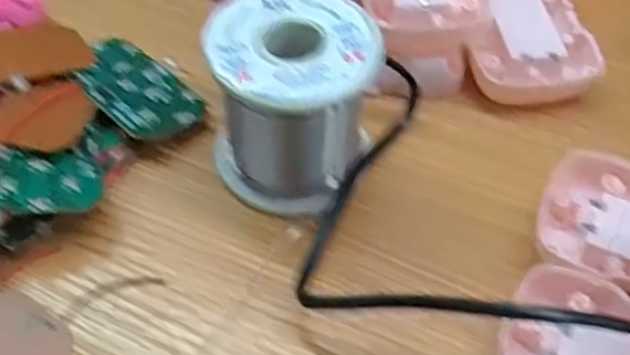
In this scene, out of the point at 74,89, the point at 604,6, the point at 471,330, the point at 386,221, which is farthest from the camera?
the point at 604,6

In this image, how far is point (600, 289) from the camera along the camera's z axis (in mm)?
272

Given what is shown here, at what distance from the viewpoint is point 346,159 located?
309mm

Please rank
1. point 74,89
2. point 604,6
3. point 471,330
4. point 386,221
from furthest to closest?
point 604,6 > point 74,89 > point 386,221 > point 471,330

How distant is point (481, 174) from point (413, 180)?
0.096ft

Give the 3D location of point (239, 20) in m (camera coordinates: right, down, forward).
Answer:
(-0.027, -0.057, 0.282)

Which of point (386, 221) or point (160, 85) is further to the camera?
point (160, 85)

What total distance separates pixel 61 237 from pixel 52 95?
2.65 inches

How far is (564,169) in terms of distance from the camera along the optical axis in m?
0.307

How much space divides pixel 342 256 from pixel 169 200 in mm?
75

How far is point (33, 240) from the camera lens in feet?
0.951

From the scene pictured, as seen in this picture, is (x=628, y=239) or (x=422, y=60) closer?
(x=628, y=239)

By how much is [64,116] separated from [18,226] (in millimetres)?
57

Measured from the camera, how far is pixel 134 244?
0.299 metres

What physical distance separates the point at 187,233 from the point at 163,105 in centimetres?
6.2

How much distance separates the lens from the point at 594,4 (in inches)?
15.54

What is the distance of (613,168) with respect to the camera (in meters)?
0.307

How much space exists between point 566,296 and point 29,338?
18.5 cm

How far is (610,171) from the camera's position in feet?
1.006

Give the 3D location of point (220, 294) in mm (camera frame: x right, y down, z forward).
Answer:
(-35, 43, 286)

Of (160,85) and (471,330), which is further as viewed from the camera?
(160,85)

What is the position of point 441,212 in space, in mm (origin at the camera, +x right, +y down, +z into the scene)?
(50, 14, 309)

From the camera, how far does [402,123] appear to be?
13.13 inches
